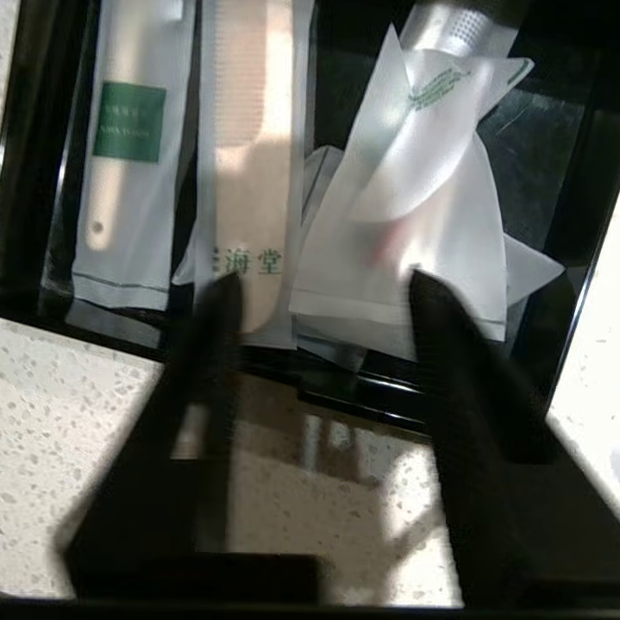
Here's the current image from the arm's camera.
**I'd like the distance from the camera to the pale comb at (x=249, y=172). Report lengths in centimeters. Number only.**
19.9

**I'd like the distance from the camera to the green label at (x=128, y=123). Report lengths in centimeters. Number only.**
21.3

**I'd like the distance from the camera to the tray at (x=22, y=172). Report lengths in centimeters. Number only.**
21.6

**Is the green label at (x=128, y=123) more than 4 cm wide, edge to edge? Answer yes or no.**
No.

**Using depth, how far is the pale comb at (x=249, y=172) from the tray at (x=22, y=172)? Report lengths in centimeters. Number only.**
9.1

